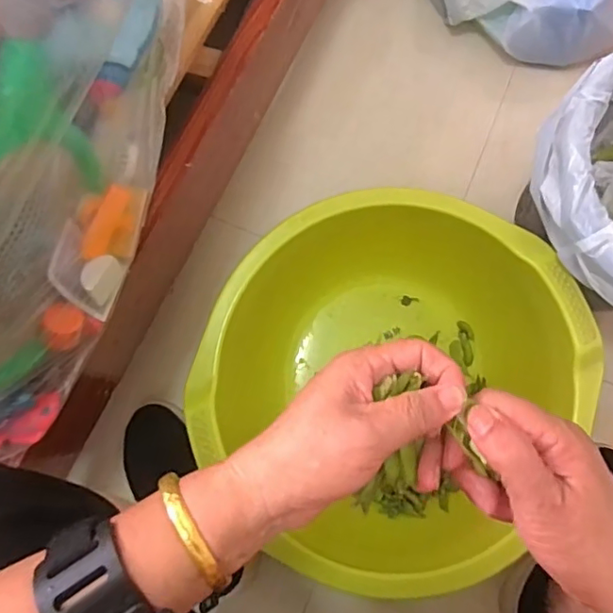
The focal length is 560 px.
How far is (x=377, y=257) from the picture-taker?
2.465 ft

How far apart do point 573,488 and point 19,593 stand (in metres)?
0.25

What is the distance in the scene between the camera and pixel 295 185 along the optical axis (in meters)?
0.80

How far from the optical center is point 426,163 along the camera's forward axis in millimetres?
804

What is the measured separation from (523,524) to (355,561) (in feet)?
1.60

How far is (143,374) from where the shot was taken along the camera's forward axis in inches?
31.74

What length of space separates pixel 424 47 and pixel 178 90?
43.3 centimetres

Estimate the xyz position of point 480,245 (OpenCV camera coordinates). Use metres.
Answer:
(0.237, -0.086, 0.728)

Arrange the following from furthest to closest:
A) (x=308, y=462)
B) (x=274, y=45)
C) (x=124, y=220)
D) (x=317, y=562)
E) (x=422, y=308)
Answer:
1. (x=422, y=308)
2. (x=274, y=45)
3. (x=317, y=562)
4. (x=124, y=220)
5. (x=308, y=462)

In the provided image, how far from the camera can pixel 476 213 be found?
604mm

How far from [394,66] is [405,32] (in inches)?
2.48

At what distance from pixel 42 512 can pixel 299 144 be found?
0.60 m

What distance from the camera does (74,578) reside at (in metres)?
0.27

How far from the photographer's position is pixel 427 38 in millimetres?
829

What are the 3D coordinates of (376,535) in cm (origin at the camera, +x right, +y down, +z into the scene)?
(8.7, 26.1, 69.1)

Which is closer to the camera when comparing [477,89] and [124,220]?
[124,220]

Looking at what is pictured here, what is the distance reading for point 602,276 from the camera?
1.660 feet

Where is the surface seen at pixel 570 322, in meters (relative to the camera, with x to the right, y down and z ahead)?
(0.275, 0.013, 0.561)

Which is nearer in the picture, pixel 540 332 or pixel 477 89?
pixel 540 332

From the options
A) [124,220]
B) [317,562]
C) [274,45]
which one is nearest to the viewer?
[124,220]

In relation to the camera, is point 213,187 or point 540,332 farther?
point 213,187

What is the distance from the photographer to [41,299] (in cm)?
44.2

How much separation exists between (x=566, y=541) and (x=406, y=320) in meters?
0.52
